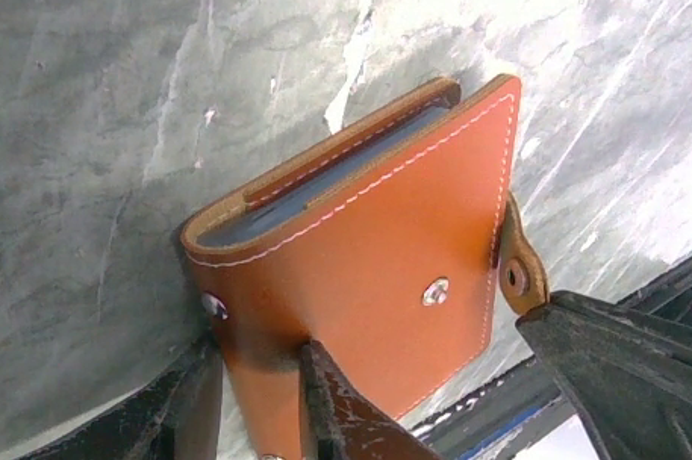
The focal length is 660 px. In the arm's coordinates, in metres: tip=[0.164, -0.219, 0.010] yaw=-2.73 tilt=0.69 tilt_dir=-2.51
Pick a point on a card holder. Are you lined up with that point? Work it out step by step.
Card holder: at (342, 251)
Going straight down, the gripper lands at: (259, 346)
Error right in the image ≈ 0.015 m
Error up in the image ≈ 0.027 m
Image right, in the arm's axes = (cos(yaw), sin(yaw)) = (cos(-2.73), sin(-2.73)) = (-0.916, -0.400)
Image up, in the arm's axes = (-sin(yaw), cos(yaw)) = (0.400, -0.916)
Move = error right × image right + error up × image up = 0.015 × (-0.916, -0.400) + 0.027 × (0.400, -0.916) = (-0.003, -0.031) m
New position = tip + move = (0.164, -0.219) + (-0.003, -0.031) = (0.161, -0.250) m
Distance to move = √((-0.003)² + (-0.031)²) = 0.031 m
Lined up (within 0.02 m)? 0.031 ≥ 0.02, so no
